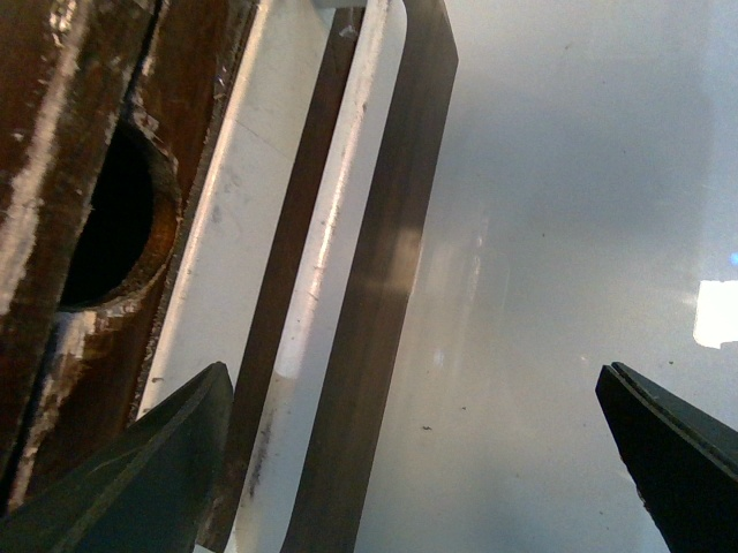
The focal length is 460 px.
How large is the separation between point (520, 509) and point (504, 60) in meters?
0.264

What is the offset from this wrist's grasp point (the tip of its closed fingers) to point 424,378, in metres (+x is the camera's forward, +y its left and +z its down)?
(0.165, -0.024, 0.034)

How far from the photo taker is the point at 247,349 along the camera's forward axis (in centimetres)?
12.5

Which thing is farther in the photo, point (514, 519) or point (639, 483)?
point (514, 519)

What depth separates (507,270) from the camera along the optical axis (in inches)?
10.31

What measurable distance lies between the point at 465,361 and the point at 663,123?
0.551 feet

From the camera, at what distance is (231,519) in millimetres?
98

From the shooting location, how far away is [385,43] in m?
0.115

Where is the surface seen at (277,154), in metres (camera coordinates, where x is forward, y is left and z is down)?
(0.127, 0.025, -0.035)

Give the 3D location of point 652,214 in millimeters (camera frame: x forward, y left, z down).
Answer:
(239, -148, -36)

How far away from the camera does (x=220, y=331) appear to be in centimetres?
11.6

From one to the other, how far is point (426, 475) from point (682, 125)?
23.4 cm

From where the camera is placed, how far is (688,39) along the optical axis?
0.251m

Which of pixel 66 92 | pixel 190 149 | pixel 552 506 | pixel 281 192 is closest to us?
pixel 66 92

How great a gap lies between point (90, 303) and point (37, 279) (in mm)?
15

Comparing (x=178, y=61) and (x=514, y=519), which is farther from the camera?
(x=514, y=519)

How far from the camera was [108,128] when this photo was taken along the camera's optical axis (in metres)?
0.091

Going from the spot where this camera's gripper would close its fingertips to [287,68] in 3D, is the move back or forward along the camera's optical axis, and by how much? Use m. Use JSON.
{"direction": "forward", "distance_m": 0.026}

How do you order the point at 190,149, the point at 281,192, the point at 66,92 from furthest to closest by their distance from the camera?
the point at 281,192
the point at 190,149
the point at 66,92

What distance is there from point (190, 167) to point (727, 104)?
0.270 metres

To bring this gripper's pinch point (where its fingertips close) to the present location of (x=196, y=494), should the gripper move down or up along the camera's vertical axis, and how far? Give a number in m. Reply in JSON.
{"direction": "down", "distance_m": 0.019}

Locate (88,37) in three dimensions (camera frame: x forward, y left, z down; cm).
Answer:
(8.6, 5.3, -4.6)

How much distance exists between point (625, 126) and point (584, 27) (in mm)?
72

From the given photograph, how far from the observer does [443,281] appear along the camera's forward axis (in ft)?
0.902

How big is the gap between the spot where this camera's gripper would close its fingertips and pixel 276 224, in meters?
0.058

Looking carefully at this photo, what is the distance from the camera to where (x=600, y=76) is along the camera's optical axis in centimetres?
26.6
